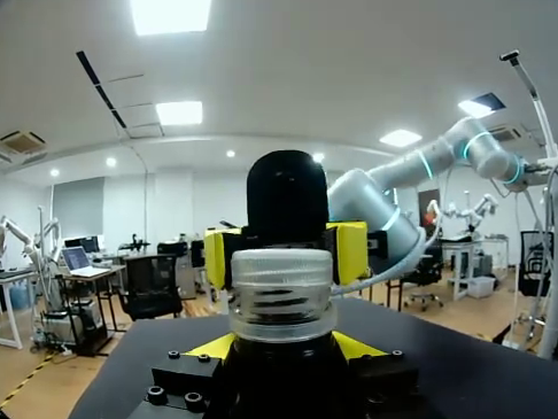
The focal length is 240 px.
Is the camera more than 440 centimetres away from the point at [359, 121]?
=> No
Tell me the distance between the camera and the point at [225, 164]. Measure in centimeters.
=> 388
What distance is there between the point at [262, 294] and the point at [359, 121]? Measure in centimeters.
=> 314
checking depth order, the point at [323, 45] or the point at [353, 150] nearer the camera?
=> point at [323, 45]
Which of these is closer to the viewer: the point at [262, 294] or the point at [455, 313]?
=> point at [262, 294]
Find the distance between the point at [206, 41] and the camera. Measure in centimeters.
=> 144
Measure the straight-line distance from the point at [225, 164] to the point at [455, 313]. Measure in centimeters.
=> 394
